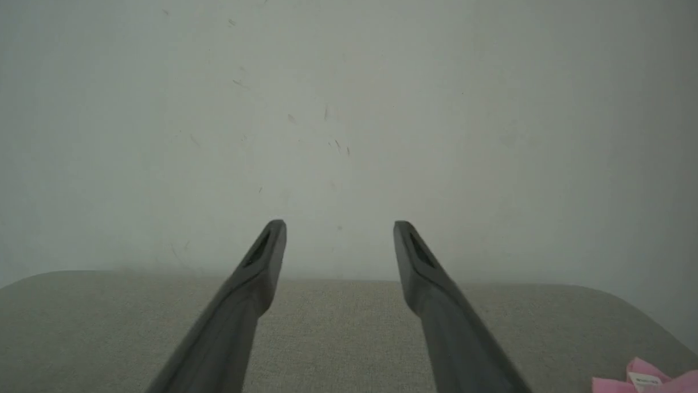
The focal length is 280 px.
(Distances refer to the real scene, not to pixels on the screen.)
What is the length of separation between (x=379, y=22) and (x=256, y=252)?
43.2 centimetres

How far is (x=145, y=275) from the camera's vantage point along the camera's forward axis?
18.90 inches

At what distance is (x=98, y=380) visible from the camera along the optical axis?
275 mm

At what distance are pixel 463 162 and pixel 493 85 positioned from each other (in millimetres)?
126

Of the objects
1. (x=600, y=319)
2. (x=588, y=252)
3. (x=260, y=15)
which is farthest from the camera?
(x=588, y=252)

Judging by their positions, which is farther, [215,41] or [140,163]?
[140,163]

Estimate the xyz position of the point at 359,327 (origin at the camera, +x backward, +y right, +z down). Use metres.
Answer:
(-0.352, 0.013, 0.163)

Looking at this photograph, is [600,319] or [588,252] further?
[588,252]

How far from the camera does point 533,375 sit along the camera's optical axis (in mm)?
279

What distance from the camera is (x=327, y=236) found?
0.575 metres

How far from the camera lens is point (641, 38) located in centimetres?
37.3

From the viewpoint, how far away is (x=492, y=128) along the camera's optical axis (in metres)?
0.450

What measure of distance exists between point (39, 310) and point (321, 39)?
579 mm

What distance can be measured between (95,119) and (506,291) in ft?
2.602

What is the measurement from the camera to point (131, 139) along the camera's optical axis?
1.735 feet

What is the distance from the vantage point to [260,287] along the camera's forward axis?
0.258ft

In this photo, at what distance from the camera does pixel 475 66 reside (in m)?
0.419

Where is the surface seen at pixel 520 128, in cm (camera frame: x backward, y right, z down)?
(-44.4, 26.9, -10.6)

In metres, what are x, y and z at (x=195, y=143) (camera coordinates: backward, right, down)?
(-0.519, -0.290, -0.100)

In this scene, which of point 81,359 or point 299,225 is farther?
point 299,225

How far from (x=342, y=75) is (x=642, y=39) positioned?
1.400 ft

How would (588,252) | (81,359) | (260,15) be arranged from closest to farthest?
(81,359), (260,15), (588,252)

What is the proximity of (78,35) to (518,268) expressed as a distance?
925 mm
